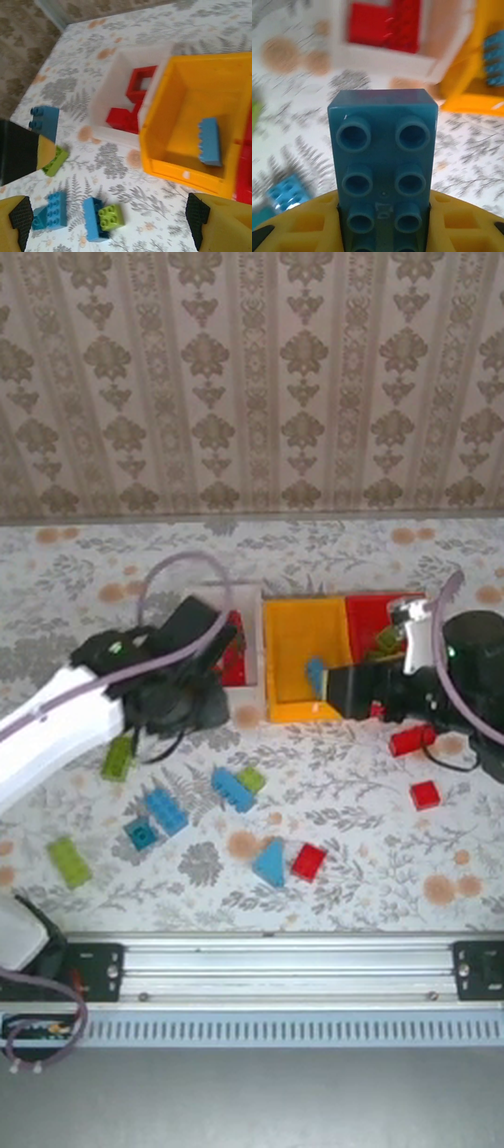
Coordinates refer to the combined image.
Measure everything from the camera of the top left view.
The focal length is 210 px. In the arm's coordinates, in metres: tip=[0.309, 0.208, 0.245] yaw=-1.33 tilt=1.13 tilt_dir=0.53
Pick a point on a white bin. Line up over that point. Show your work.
White bin: at (115, 89)
Spot straight below the gripper: (204, 242)
Gap right in the picture ≈ -0.085 m
Gap up in the picture ≈ 0.267 m
Picture right, in the arm's axes = (cos(yaw), sin(yaw)) = (cos(-1.33), sin(-1.33)) = (0.238, -0.971)
Picture up, in the arm's axes = (-sin(yaw), cos(yaw)) = (0.971, 0.238)
Move = gap right × picture right + gap up × picture up = -0.085 × (0.238, -0.971) + 0.267 × (0.971, 0.238) = (0.239, 0.146) m
Goal = tip + move = (0.309, 0.208) + (0.239, 0.146) = (0.548, 0.354) m
Length of the move = √(0.239² + 0.146²) = 0.280 m
Lined up already (within 0.02 m)? 0.280 ≥ 0.02, so no
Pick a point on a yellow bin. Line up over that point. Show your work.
Yellow bin: at (173, 105)
Spot straight below the gripper: (204, 242)
Gap right in the picture ≈ 0.011 m (measured parallel to the ground, though from here the point appears left of the landing spot)
Gap up in the picture ≈ 0.189 m
Picture right, in the arm's axes = (cos(yaw), sin(yaw)) = (cos(-1.33), sin(-1.33)) = (0.238, -0.971)
Picture up, in the arm's axes = (-sin(yaw), cos(yaw)) = (0.971, 0.238)
Move = gap right × picture right + gap up × picture up = 0.011 × (0.238, -0.971) + 0.189 × (0.971, 0.238) = (0.186, 0.034) m
Goal = tip + move = (0.309, 0.208) + (0.186, 0.034) = (0.495, 0.242) m
Length of the move = √(0.186² + 0.034²) = 0.189 m
Lined up already (within 0.02 m)? 0.189 ≥ 0.02, so no
